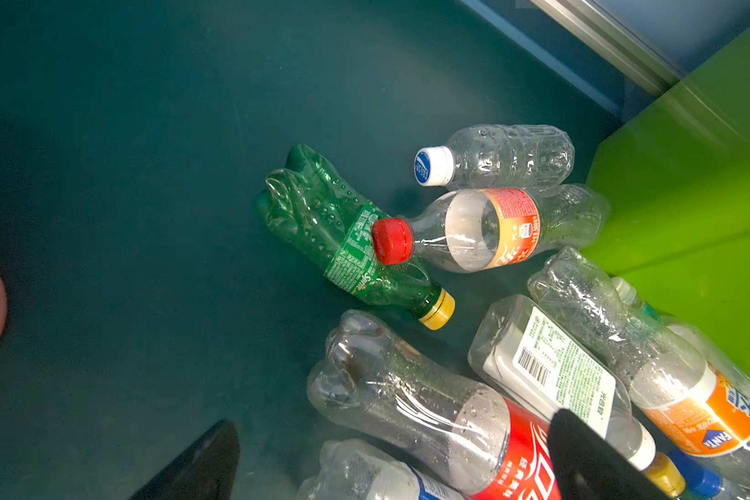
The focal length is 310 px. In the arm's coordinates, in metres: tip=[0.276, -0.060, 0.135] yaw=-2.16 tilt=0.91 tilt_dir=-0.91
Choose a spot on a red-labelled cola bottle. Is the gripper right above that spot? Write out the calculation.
Red-labelled cola bottle: pixel (453, 421)
Going straight down, the gripper lands at: (327, 404)
Offset right in the image: about 0.071 m
Offset up in the image: about -0.010 m
Image right, in the arm's axes = (cos(yaw), sin(yaw)) = (cos(-2.16), sin(-2.16)) = (-0.556, -0.831)
Image up, in the arm's axes = (-sin(yaw), cos(yaw)) = (0.831, -0.556)
Move = offset right * image right + offset up * image up = 0.071 * (-0.556, -0.831) + (-0.010) * (0.831, -0.556) = (-0.048, -0.053) m
Target = tip + move = (0.276, -0.060) + (-0.048, -0.053) = (0.228, -0.113) m
Distance to move = sqrt((-0.048)^2 + (-0.053)^2) = 0.072 m
Lined up (within 0.02 m)? 0.072 >= 0.02, so no
